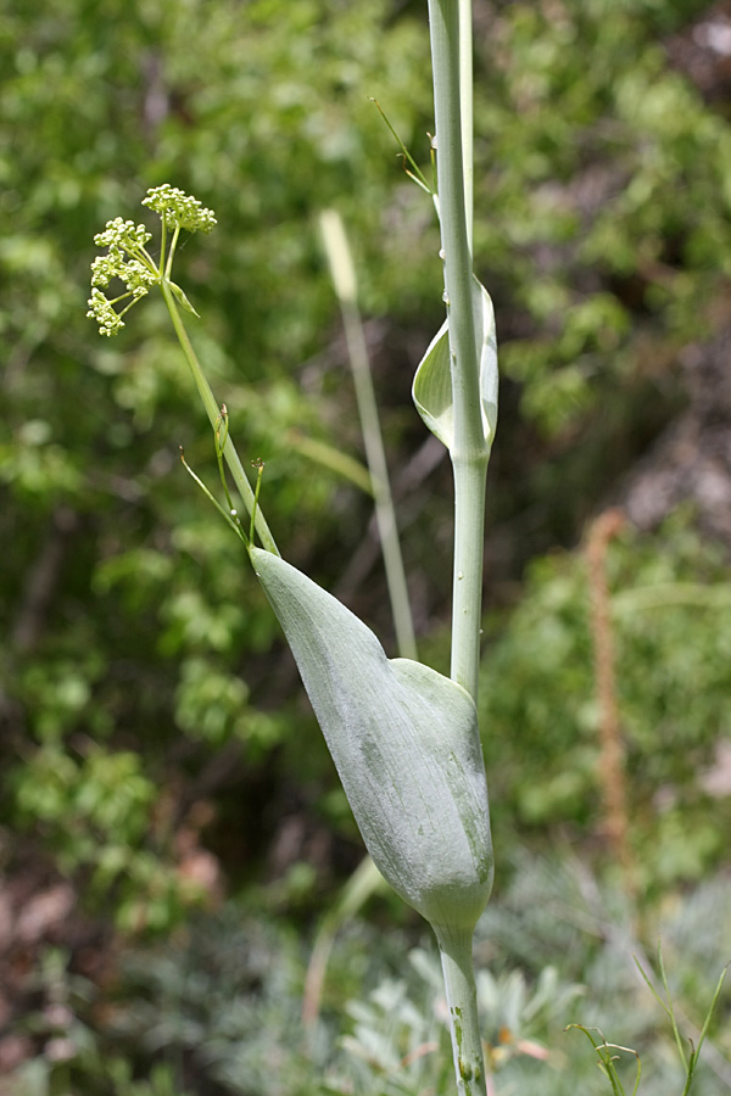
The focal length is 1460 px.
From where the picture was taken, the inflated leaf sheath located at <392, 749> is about 31.1 cm away.
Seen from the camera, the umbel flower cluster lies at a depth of 32.4 cm.
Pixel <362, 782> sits 31.4 cm from the camera.
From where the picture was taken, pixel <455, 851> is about 31.0 cm away.
